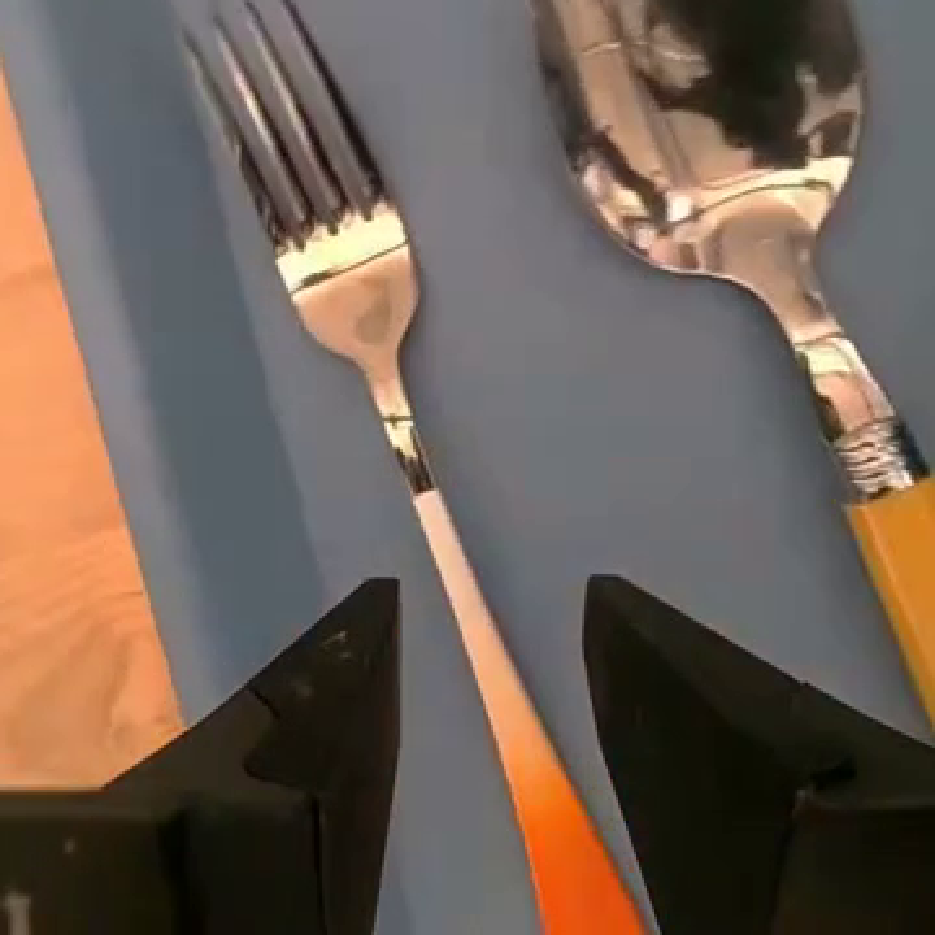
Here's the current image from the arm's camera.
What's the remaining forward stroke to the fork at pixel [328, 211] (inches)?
Approximately 1.9 in.
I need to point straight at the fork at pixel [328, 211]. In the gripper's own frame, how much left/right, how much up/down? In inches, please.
0.9 in left; 1.9 in up.
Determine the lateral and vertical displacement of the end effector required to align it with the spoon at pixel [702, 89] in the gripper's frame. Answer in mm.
34 mm right; 67 mm up.
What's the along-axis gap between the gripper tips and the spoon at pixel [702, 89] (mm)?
Approximately 41 mm.
